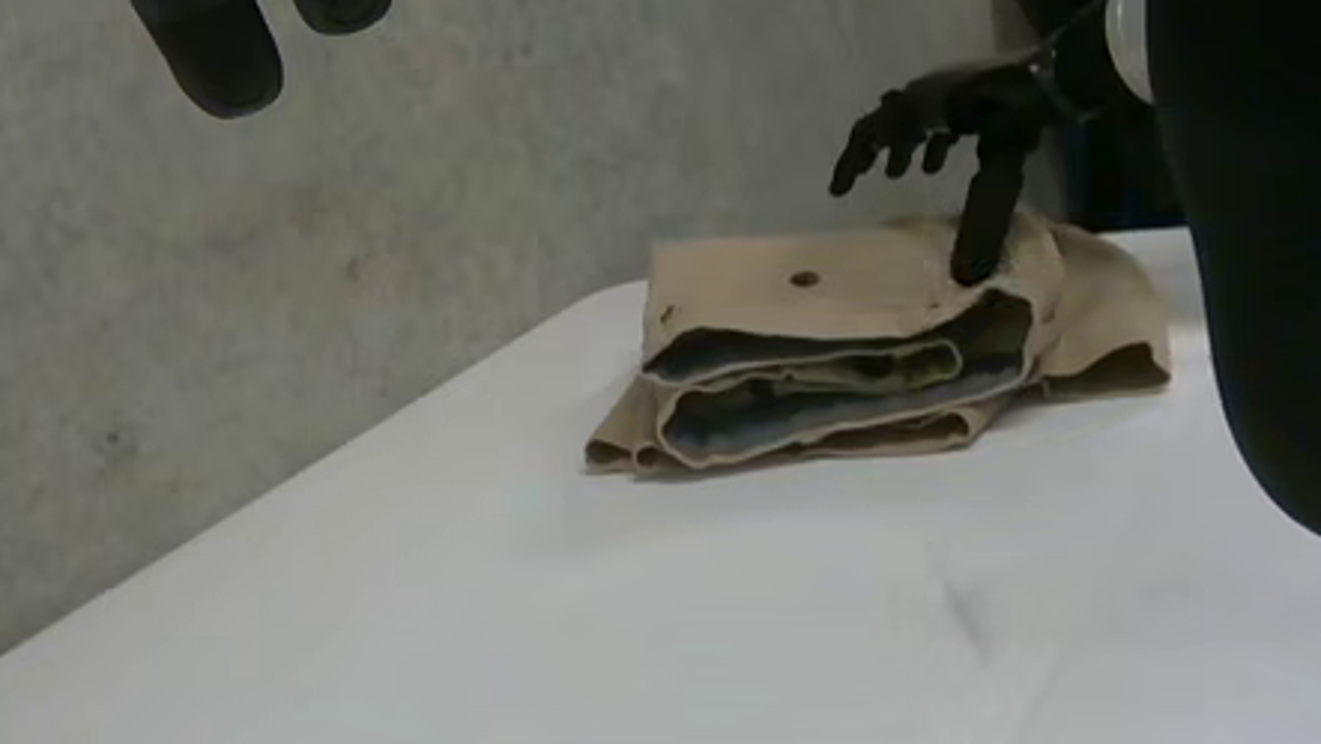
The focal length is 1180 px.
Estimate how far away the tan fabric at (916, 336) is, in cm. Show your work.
Actual size ≈ 24.8 cm
Opposite edges: (645, 358), (1163, 317)
Apparent size = √((1163 - 645)² + (358 - 317)²) = 520 px
Distance from the camera = focal length · actual size / apparent size = 1180 · 24.8 / 520 = 56.3 cm
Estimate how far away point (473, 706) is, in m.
0.444
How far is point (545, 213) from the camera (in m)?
0.966
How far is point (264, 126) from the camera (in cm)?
76.3
